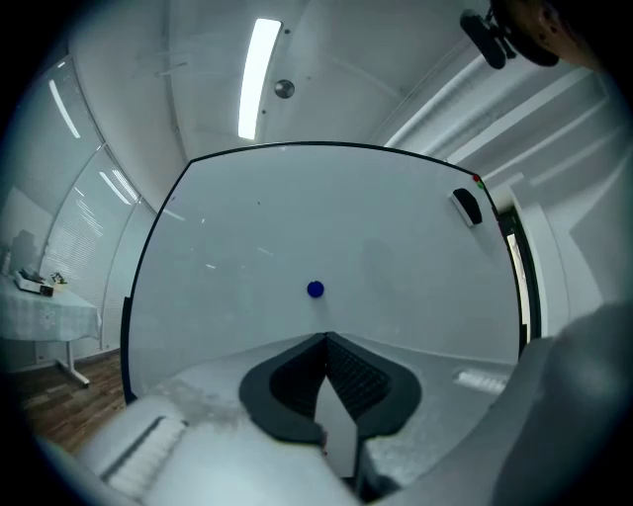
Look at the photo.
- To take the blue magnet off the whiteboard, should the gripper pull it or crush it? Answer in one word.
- Pull
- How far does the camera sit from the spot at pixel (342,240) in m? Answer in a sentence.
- In camera coordinates, the spot at pixel (342,240) has a depth of 0.305 m.
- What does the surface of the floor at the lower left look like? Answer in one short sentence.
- It has a brown wood-plank look.
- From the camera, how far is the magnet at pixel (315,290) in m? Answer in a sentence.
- Measured from the camera, the magnet at pixel (315,290) is 0.273 m away.
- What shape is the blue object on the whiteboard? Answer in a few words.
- A small round disc
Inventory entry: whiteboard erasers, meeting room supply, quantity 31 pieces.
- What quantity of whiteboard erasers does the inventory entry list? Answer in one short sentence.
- The entry lists 31 pieces.
